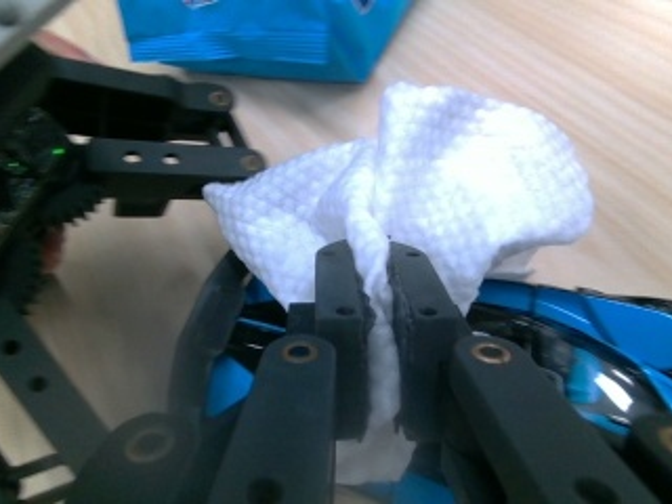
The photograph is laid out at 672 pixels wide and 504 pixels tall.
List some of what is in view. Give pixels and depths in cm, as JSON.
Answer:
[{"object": "white wipe", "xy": [450, 190], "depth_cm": 9.8}, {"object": "glossy blue-and-black toy car", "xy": [639, 337], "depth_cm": 11.0}]

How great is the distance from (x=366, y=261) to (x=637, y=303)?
0.072 m

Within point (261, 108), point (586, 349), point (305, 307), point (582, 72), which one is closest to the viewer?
point (305, 307)

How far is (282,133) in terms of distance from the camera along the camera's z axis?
20.5 cm

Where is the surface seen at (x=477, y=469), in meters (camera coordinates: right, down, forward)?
(0.019, 0.030, 0.063)

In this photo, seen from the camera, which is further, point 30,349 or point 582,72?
point 582,72

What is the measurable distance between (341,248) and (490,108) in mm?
45

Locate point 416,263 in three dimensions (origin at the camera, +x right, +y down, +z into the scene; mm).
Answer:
(15, 2, 87)

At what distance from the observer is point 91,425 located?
10.2cm

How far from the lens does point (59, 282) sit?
0.192 meters

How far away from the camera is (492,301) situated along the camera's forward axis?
0.117 m

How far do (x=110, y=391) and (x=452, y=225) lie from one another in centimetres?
13.5

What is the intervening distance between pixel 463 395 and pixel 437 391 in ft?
0.034

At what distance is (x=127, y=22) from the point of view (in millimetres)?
212

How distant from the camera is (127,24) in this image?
0.213m

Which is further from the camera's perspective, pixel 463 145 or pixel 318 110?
pixel 318 110

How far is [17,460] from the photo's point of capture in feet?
0.511

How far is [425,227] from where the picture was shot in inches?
3.83
